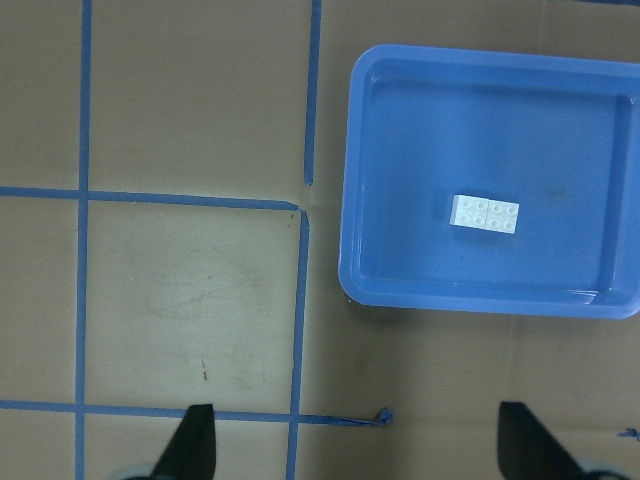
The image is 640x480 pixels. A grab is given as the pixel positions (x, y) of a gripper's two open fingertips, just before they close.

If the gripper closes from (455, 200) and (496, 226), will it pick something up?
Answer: No

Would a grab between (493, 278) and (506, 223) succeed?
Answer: No

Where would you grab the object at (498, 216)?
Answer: [[476, 237], [485, 189]]

